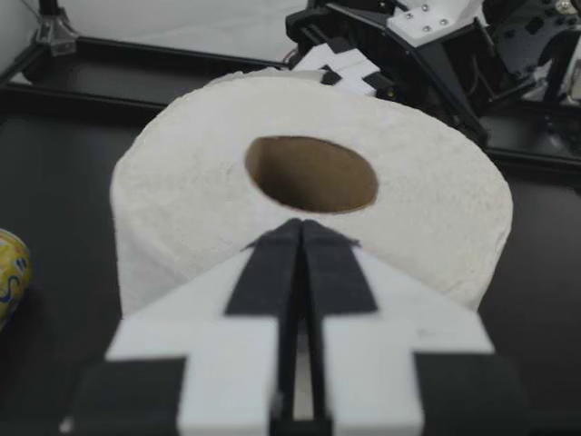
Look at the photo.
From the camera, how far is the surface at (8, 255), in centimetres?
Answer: 51.6 cm, roughly.
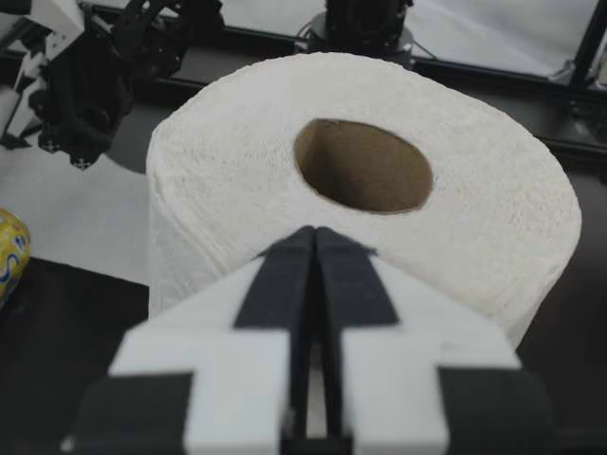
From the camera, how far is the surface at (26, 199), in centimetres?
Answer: 60.5 cm, roughly.
